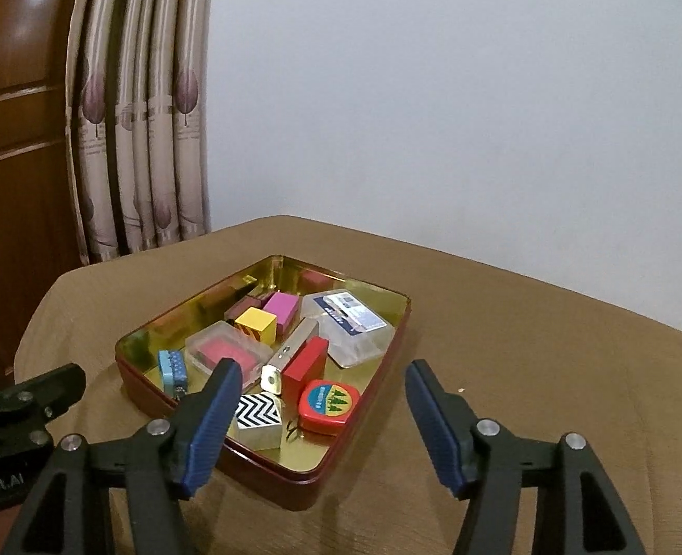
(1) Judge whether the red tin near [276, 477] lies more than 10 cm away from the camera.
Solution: Yes
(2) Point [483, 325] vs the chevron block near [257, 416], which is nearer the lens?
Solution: The chevron block near [257, 416]
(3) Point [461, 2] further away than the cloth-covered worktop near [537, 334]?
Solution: Yes
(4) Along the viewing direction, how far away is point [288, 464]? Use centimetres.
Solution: About 20.7 cm
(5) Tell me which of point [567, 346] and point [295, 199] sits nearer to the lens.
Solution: Point [567, 346]
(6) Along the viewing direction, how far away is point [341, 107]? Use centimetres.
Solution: About 64.4 cm
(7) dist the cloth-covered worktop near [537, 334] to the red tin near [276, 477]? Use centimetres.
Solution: About 34.8 cm
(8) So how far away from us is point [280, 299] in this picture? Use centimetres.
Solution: About 38.4 cm
